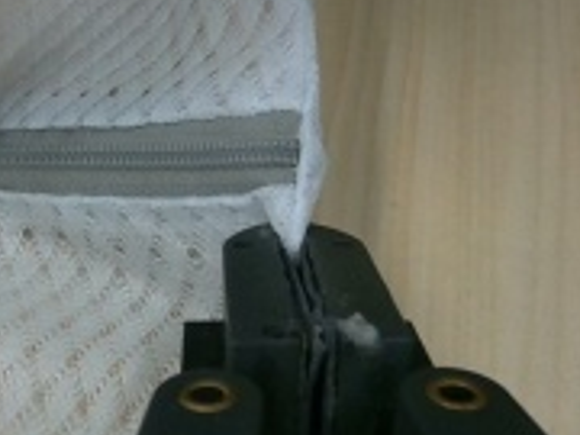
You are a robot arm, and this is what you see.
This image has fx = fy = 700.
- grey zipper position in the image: 130,149
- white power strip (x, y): white power strip not found
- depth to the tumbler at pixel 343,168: not in view
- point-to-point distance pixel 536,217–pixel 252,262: 3 inches
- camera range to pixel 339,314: 3 inches
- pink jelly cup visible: N
